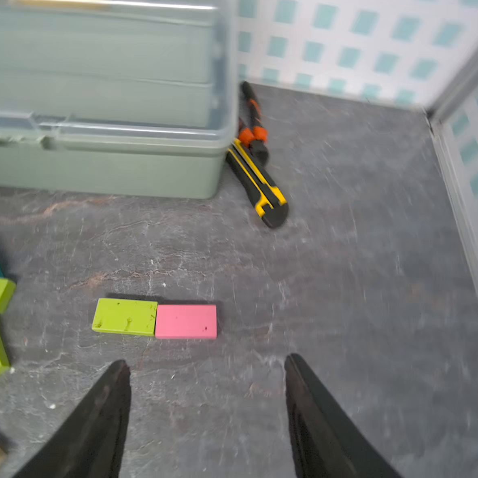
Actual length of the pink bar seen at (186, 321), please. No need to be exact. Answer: roughly 6 cm
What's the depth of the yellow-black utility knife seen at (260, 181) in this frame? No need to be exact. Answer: roughly 35 cm
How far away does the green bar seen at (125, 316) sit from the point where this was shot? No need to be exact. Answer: roughly 27 cm
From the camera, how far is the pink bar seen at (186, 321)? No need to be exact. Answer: roughly 27 cm
